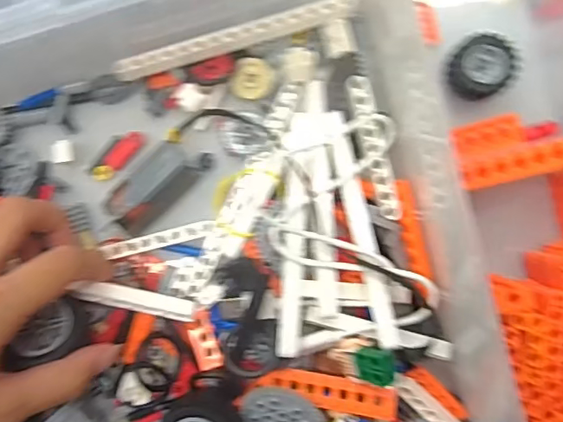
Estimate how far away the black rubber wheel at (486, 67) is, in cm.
26.0
